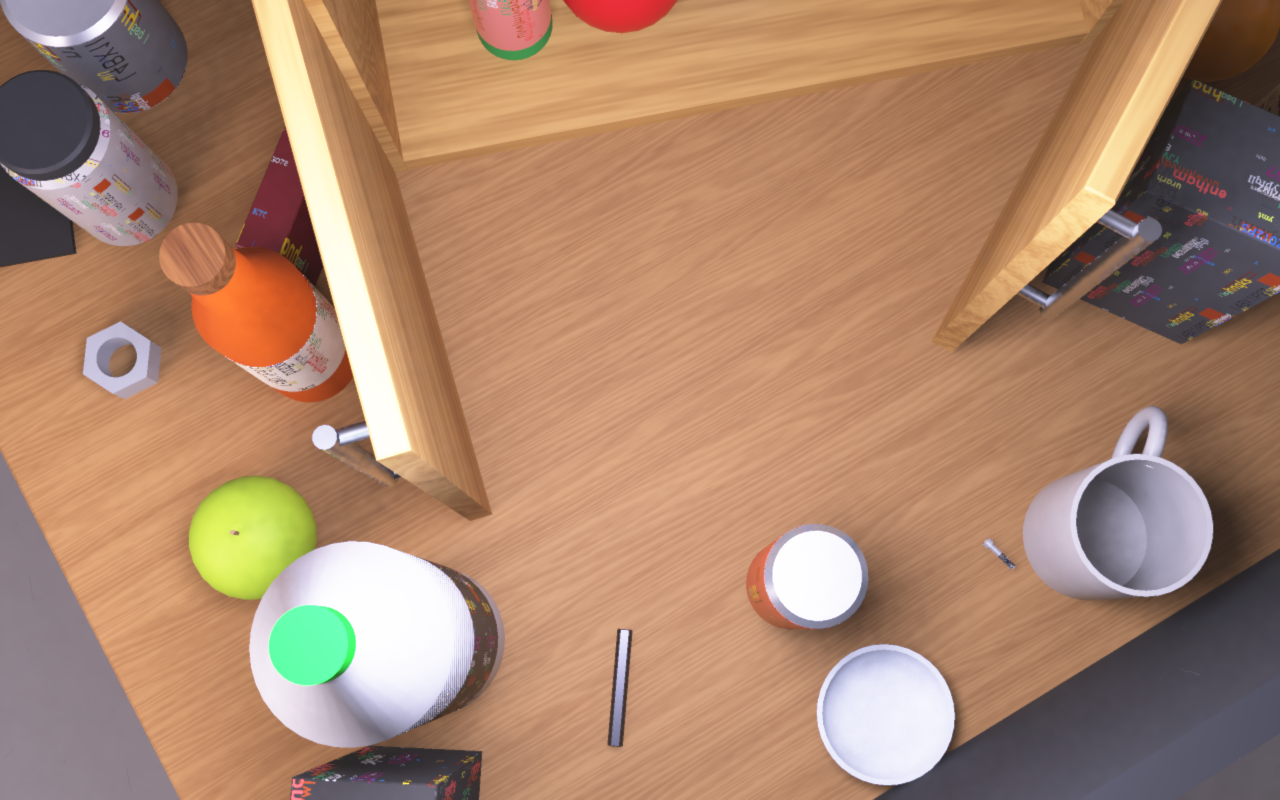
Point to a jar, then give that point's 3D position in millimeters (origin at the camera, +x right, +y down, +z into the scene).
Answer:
(83, 159), at (-299, -129, 748)

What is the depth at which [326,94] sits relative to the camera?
2.031ft

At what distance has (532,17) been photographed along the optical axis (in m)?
0.828

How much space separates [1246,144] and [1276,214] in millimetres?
38

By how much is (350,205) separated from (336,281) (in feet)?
0.150

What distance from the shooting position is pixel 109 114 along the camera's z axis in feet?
2.516

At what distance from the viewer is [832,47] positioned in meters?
0.877

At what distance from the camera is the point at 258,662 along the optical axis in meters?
0.589

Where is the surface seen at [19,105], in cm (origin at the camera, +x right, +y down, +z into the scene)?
(-33.1, -15.7, 74.3)

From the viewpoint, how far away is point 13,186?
0.874m

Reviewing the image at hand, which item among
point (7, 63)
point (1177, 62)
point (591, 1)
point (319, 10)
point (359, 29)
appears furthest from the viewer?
point (7, 63)

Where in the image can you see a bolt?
(998, 553)

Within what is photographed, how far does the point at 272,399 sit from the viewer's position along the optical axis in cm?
85.7

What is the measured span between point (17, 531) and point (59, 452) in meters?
0.936

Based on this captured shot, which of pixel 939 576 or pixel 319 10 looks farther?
pixel 939 576

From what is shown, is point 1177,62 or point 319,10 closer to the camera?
point 1177,62

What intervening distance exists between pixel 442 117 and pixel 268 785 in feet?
1.368

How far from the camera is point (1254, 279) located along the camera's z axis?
72.7 cm

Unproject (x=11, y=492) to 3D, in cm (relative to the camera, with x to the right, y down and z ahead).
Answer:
(-76.5, 11.3, 169.6)
